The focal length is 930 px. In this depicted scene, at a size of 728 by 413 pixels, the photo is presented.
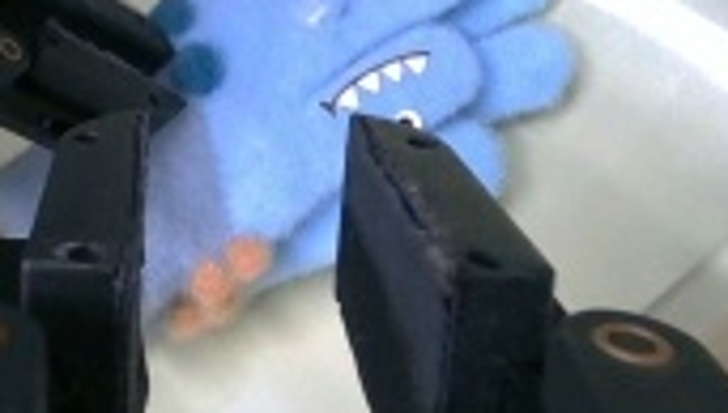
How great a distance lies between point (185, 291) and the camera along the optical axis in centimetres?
19.3

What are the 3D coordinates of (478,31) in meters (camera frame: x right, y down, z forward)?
(0.024, -0.038, 0.209)

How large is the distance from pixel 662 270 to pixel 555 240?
0.064 feet

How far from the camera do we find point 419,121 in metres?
0.197

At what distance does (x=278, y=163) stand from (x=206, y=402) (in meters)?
0.058

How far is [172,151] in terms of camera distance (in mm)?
200

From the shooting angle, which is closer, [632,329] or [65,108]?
[632,329]

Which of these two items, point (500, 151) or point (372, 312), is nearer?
point (372, 312)

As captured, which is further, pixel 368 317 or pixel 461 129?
pixel 461 129

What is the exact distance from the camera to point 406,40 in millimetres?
201

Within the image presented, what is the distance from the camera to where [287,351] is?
208 millimetres

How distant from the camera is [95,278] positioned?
0.069 m

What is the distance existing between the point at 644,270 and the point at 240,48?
93 millimetres

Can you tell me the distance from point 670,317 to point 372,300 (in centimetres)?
3.3

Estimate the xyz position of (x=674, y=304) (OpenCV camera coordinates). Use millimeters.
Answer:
(31, 10, 108)

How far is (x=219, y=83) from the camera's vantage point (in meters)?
0.204

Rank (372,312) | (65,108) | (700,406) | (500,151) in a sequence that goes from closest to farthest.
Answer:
1. (700,406)
2. (372,312)
3. (65,108)
4. (500,151)

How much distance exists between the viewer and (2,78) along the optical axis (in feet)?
0.531

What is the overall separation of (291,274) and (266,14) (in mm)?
59

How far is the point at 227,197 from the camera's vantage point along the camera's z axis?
7.61 inches

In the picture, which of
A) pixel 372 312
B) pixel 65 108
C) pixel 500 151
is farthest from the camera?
pixel 500 151

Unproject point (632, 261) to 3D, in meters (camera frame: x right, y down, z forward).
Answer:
(0.049, 0.010, 0.192)
